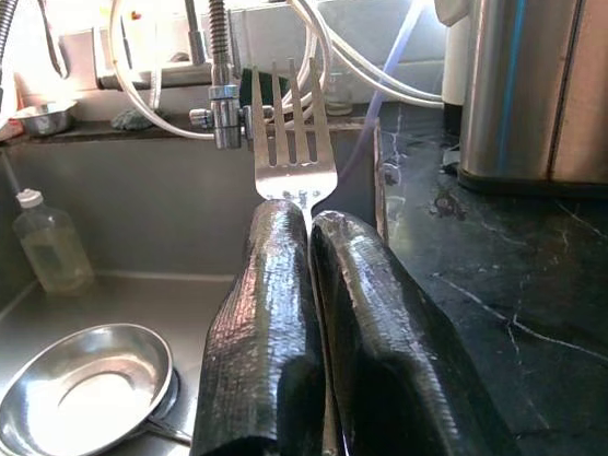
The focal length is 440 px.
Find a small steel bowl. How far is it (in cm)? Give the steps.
Pixel: (51, 118)
Endpoints: (23, 124), (73, 113)
Span in pixels = √((73 − 23)² + (124 − 113)²) = 51 px
True span ≈ 7.0 cm
Distance = focal length × true span / span in pixels = 440 × 7.0 / 51 = 60.4 cm
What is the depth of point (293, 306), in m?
0.062
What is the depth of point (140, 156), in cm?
57.1
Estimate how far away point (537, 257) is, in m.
0.220
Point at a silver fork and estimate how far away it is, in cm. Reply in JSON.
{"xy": [304, 182], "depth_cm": 12.5}
